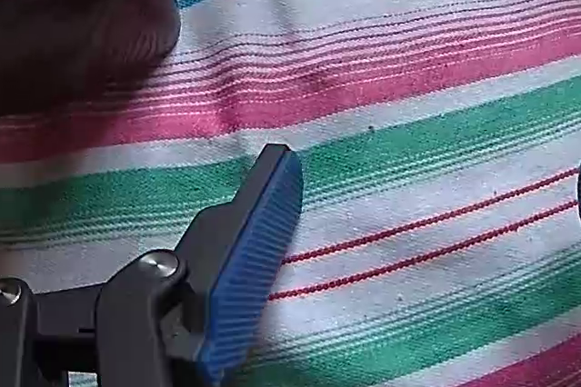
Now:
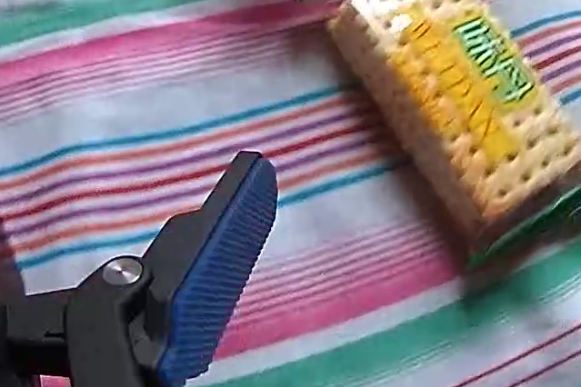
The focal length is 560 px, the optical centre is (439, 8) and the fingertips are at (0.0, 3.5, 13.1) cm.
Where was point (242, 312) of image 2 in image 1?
[442, 47]
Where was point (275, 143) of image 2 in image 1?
out of view
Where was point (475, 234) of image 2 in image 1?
out of view
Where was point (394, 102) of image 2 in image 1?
out of view
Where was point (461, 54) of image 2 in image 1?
out of view
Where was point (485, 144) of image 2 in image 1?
out of view
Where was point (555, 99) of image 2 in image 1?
out of view
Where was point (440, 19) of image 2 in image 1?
out of view
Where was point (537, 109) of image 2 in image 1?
out of view
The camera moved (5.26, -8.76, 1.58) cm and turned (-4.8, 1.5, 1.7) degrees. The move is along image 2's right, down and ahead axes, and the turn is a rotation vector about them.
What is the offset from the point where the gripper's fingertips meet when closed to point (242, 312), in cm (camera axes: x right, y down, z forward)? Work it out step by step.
In image 1: (442, 47)
Lens distortion: too large to triangulate
Depth ≈ 13.4 cm
Right of the camera ≈ -5.6 cm
Down from the camera ≈ 8.6 cm
Offset = (right, down, depth) − fingertips = (-5.6, 8.6, 13.4) − (0.0, 3.5, 13.1) = (-5.6, 5.1, 0.3) cm
Would the fingertips close on that exact spot? no
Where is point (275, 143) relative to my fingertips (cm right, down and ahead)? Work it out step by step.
In image 1: out of view, so can't triangulate
Depth ≈ 16.4 cm
Right of the camera ≈ -5.1 cm
Down from the camera ≈ 4.2 cm
Offset = (right, down, depth) − fingertips = (-5.1, 4.2, 16.4) − (0.0, 3.5, 13.1) = (-5.1, 0.7, 3.3) cm
Would the fingertips close on that exact spot? no
